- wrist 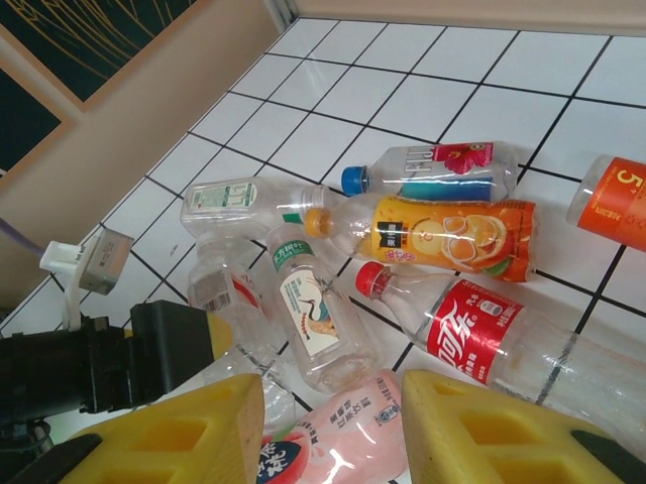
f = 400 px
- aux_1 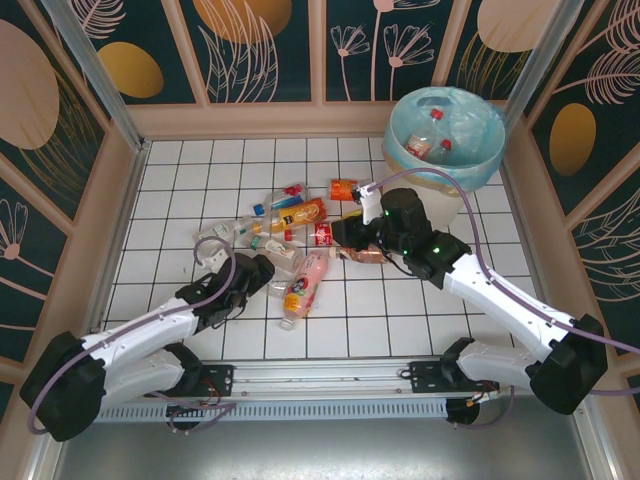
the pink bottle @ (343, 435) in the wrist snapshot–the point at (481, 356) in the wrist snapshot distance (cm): 10.3
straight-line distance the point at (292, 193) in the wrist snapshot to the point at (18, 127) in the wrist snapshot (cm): 43.0
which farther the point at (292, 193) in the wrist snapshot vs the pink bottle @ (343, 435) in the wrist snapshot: point at (292, 193) in the wrist snapshot
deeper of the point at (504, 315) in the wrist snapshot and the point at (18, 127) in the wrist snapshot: point at (18, 127) in the wrist snapshot
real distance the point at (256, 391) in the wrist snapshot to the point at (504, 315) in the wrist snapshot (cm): 21.9
